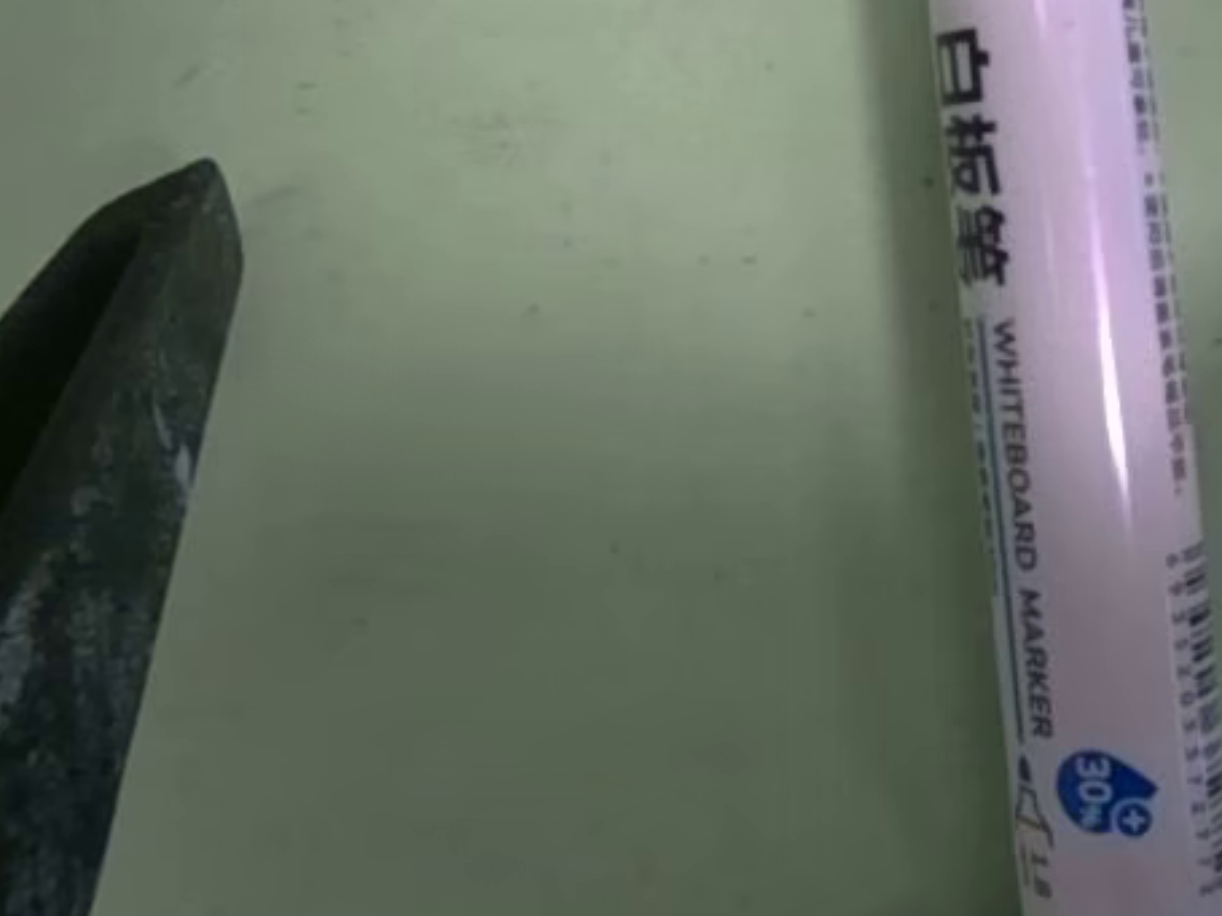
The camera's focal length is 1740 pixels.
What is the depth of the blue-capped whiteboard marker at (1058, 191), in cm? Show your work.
Physical size ≈ 1.5 cm
Opposite edges: (950, 202), (1161, 181)
Apparent size = √((1161 − 950)² + (202 − 181)²) = 212 px
Distance = focal length × physical size ÷ apparent size = 1740 × 1.5 ÷ 212 = 12.3 cm
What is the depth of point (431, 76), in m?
0.135
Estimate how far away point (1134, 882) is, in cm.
12.3
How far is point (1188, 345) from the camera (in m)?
0.138
